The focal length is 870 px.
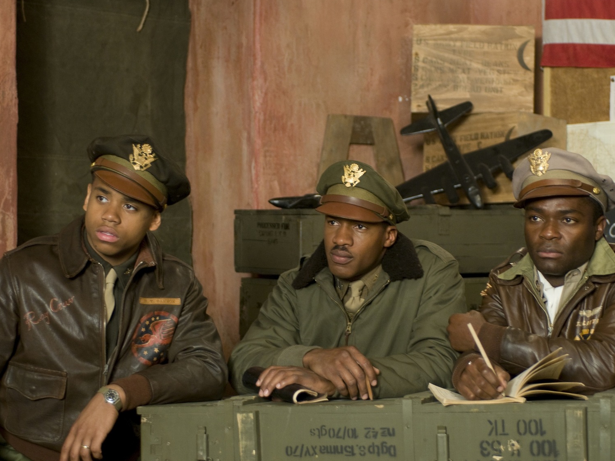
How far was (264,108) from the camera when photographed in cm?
575

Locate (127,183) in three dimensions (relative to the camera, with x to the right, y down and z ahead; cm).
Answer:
(-65, -17, 314)

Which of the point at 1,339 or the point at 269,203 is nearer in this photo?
the point at 1,339

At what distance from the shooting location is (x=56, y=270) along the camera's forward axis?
3.13m

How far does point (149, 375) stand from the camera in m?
2.95

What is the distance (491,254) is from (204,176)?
2.00 metres

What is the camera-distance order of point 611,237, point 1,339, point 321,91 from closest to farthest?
point 1,339
point 611,237
point 321,91

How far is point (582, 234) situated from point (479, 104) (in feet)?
8.76

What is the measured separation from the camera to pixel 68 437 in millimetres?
2762

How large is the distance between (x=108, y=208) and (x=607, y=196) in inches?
71.8

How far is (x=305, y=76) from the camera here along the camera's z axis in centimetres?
584

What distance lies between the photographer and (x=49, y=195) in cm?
527

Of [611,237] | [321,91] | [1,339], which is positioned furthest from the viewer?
[321,91]

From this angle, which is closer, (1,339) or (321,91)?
(1,339)

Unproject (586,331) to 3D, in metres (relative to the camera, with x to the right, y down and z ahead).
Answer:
(0.98, 0.36, 3.04)

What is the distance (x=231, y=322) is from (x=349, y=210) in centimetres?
271

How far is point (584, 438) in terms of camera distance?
231 centimetres

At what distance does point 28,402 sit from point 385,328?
1.35 meters

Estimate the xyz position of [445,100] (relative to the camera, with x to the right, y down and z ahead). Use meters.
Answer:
(0.90, -0.85, 5.66)

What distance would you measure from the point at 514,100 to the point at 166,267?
3074mm

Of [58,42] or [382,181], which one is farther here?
[58,42]

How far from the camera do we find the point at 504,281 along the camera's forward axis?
10.7ft

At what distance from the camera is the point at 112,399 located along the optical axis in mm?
2806
